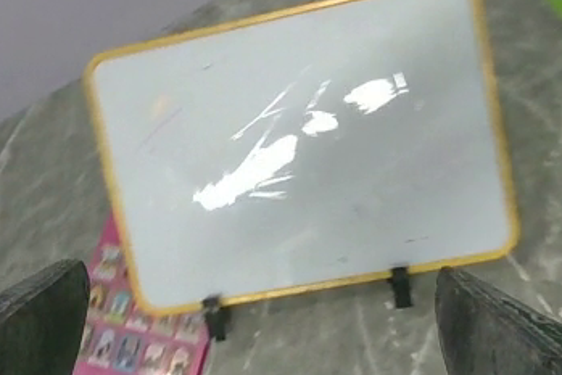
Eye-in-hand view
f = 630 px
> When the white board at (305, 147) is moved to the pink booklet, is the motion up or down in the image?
down
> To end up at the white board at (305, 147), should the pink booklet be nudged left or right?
right
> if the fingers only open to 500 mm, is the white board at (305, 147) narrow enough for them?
Yep.
